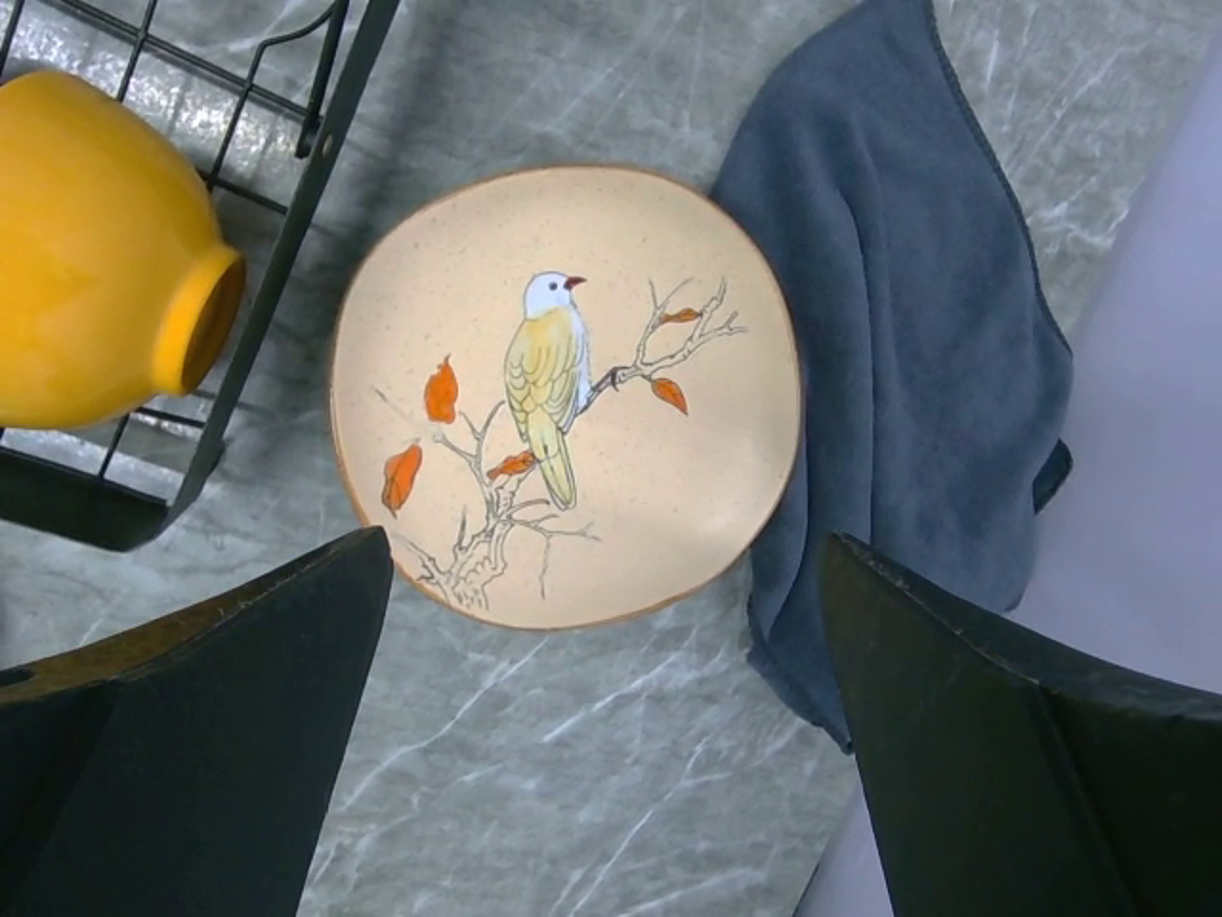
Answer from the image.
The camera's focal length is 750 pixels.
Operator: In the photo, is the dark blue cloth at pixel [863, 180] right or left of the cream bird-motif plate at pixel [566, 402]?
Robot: Right.
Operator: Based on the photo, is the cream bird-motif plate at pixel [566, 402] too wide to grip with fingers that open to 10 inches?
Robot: Nope.
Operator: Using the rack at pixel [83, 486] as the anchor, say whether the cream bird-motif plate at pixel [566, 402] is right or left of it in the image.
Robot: Right.
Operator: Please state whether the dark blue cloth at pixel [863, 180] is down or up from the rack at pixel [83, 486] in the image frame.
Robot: Up.
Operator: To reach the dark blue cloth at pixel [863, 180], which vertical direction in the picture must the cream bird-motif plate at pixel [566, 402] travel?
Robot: Up.
